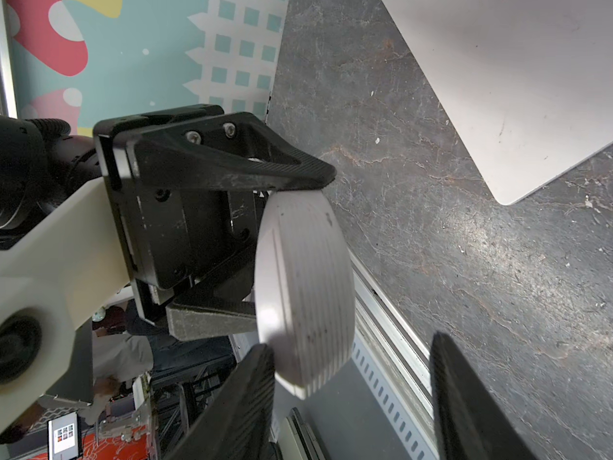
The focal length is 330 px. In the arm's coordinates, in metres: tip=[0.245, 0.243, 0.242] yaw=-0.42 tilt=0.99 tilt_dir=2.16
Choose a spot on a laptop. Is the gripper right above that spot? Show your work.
Laptop: pixel (594, 51)
Going straight down, the gripper lands at: (598, 260)
Offset right in the image ≈ -0.001 m
Offset up in the image ≈ 0.141 m
Image right, in the arm's axes = (cos(yaw), sin(yaw)) = (cos(-0.42), sin(-0.42)) = (0.913, -0.408)
Image up, in the arm's axes = (-sin(yaw), cos(yaw)) = (0.408, 0.913)
Move = offset right · image right + offset up · image up = -0.001 · (0.913, -0.408) + 0.141 · (0.408, 0.913) = (0.057, 0.129) m
New position = tip + move = (0.245, 0.243) + (0.057, 0.129) = (0.302, 0.372) m
Distance to move = √(0.057² + 0.129²) = 0.141 m
Lined up (within 0.02 m)? 0.141 ≥ 0.02, so no
